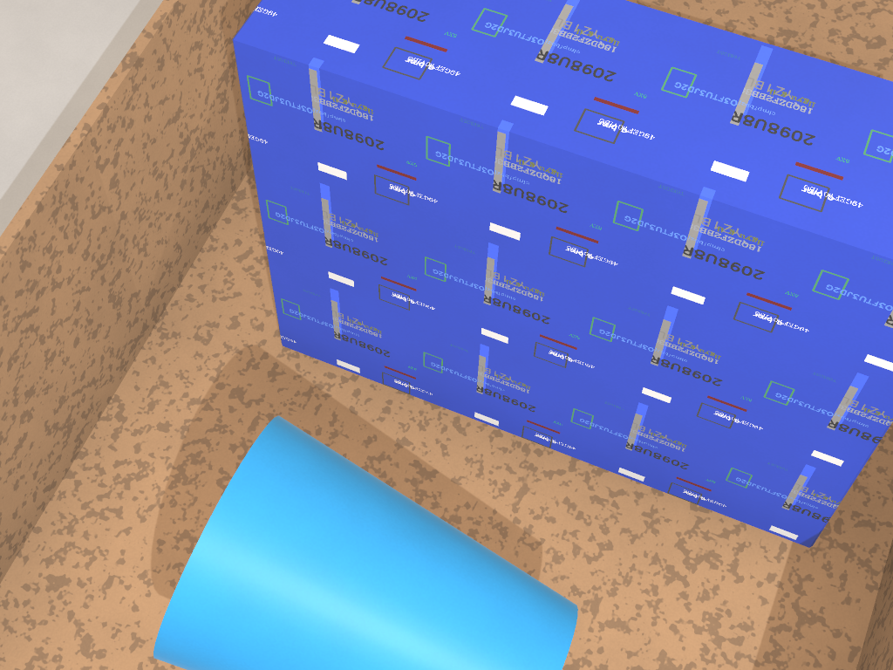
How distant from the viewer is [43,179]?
1.310 feet

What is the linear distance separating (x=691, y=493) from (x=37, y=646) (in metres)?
0.24

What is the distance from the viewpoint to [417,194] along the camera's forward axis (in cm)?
38.3

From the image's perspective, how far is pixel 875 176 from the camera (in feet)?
1.11

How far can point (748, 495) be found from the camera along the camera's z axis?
0.44 m

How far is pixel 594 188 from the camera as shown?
0.35m

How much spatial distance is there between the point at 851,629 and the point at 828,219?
18.2 centimetres

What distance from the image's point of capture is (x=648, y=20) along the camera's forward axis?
14.50 inches

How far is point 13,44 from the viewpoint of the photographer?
22.85 inches

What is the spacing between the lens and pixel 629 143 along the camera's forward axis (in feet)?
1.12

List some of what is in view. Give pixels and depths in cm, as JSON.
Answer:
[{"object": "cup", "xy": [349, 578], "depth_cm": 36.1}]

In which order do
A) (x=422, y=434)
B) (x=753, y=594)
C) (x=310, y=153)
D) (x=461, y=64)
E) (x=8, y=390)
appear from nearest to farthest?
(x=461, y=64) → (x=310, y=153) → (x=8, y=390) → (x=753, y=594) → (x=422, y=434)

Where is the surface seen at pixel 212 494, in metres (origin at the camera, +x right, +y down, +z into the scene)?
(-0.087, 0.059, 0.474)

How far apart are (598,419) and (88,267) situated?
184 mm

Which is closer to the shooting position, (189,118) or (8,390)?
(8,390)

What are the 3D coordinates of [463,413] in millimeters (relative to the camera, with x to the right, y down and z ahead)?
(6, 29, 479)

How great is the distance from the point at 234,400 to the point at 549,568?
13.7 centimetres

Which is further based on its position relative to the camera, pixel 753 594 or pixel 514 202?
pixel 753 594
